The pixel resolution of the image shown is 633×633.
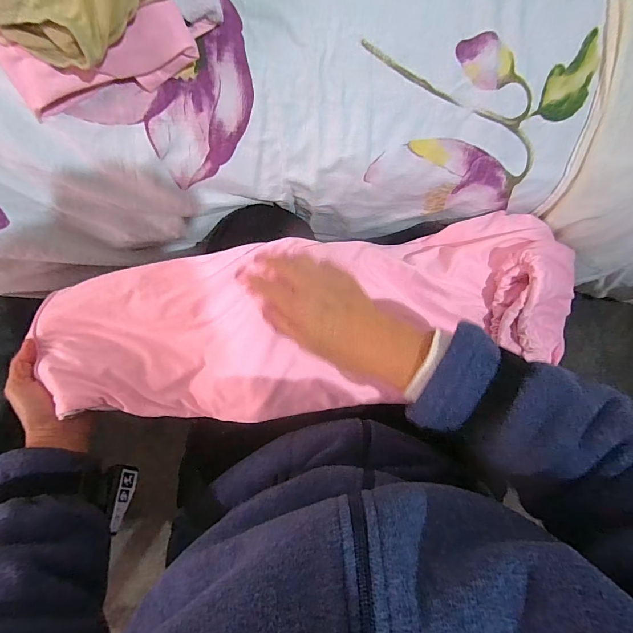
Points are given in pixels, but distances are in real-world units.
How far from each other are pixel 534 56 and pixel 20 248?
1.843ft

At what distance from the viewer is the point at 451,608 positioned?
0.508 ft

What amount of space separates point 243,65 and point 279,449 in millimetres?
364

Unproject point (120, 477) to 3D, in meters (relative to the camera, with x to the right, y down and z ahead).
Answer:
(-0.217, 0.178, 0.402)

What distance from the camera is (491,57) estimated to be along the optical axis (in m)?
0.346

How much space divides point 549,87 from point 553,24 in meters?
0.054

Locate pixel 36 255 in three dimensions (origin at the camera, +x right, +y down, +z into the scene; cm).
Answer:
(-31.0, -6.8, 40.0)

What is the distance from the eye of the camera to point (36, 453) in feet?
1.110

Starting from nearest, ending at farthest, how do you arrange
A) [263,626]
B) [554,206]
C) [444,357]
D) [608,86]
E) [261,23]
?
1. [263,626]
2. [444,357]
3. [261,23]
4. [608,86]
5. [554,206]

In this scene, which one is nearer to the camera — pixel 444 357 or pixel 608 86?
pixel 444 357

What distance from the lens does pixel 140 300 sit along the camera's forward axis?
0.404m

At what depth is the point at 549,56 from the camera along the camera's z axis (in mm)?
357

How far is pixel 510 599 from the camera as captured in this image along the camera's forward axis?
0.525 ft

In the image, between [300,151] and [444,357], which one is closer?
[444,357]

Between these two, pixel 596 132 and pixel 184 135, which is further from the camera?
pixel 596 132

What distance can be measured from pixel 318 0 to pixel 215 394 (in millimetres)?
393

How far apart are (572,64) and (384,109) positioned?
19.5 centimetres

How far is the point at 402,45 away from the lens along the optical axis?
1.107 ft

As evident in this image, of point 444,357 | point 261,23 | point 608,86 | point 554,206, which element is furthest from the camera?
point 554,206

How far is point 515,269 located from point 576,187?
0.122m

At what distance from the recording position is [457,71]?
1.142 feet

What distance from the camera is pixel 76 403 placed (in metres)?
0.363

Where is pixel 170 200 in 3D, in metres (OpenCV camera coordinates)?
(-0.158, -0.126, 0.394)
